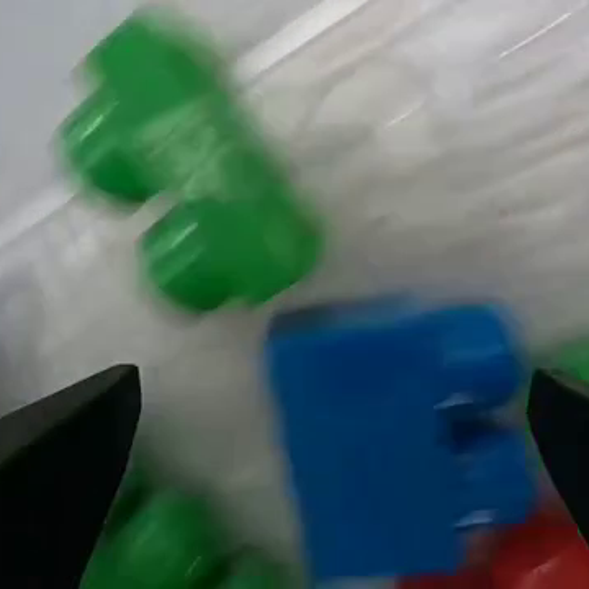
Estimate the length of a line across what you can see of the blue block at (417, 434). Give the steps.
True size ≈ 5.9 cm
Endpoints: (287, 451), (515, 422)
Size in pixels = √((515 − 287)² + (451 − 422)²) = 230 px
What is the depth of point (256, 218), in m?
0.114
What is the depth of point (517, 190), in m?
0.137
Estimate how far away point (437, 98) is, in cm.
13.4
